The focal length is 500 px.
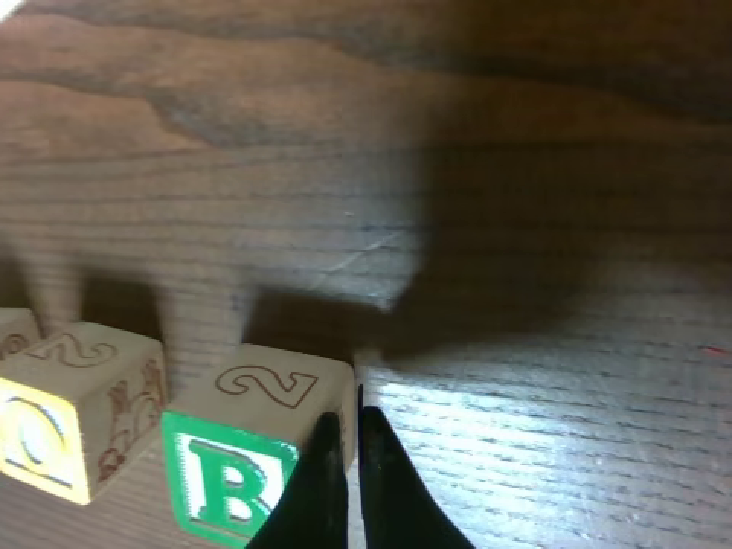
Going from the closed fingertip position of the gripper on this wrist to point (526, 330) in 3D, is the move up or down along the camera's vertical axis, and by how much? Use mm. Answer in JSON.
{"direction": "up", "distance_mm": 24}

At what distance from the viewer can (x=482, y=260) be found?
96 mm

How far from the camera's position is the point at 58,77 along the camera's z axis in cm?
11.2

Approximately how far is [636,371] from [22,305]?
16.1 centimetres

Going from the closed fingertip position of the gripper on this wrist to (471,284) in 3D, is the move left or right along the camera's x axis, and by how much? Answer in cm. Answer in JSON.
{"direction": "right", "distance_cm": 2.7}

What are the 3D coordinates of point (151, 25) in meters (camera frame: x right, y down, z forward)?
(-0.045, -0.053, 0.102)

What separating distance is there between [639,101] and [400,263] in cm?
4.9

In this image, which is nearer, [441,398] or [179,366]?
[441,398]

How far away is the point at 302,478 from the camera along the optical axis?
6.9 centimetres

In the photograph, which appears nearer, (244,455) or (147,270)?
(244,455)

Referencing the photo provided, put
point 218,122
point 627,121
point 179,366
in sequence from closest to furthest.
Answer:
1. point 627,121
2. point 218,122
3. point 179,366

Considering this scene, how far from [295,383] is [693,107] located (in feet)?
0.280

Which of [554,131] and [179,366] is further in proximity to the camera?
[179,366]

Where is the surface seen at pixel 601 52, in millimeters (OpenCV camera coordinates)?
(38, -35, 80)

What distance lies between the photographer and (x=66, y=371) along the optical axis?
0.111 meters

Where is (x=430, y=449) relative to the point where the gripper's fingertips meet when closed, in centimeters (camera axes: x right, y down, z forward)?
(2.0, 0.5, 1.9)

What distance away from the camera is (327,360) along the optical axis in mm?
113

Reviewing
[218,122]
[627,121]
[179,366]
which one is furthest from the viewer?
[179,366]

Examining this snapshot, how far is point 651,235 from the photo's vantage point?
0.087 m

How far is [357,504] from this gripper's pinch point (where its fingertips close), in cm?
3.8

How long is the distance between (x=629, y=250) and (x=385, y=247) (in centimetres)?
4.4

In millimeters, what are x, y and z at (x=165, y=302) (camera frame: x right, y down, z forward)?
(-51, 7, 124)

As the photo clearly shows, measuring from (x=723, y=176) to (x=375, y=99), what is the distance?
0.059 meters

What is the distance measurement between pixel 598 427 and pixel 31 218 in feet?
0.484

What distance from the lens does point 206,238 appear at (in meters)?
0.114

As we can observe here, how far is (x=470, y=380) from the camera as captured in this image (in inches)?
4.14

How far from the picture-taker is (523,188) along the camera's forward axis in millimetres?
90
